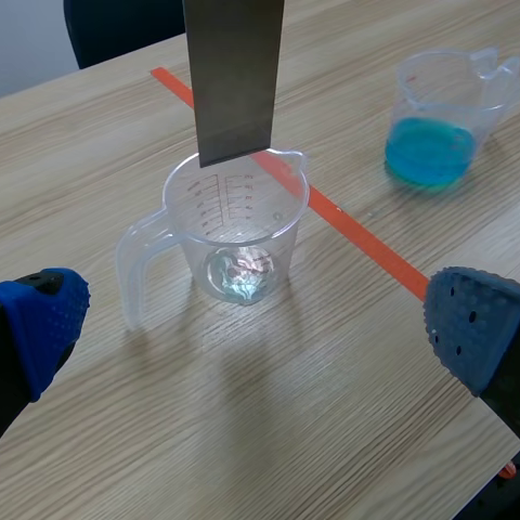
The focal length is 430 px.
**Question:** Set the gripper width for the blue liquid at <430, 152>: how wide is it? A rough figure will do. Say it as you would aloud.
**Answer:** three inches

